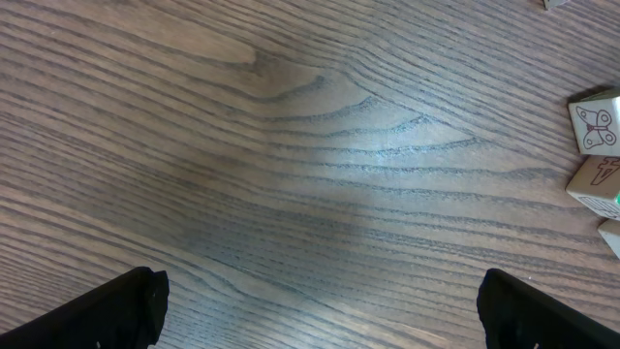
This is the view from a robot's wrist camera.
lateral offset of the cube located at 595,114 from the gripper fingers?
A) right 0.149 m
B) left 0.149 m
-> A
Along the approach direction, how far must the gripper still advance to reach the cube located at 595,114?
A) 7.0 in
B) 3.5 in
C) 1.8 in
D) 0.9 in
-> B
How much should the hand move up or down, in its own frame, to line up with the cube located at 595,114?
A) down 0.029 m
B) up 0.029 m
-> B
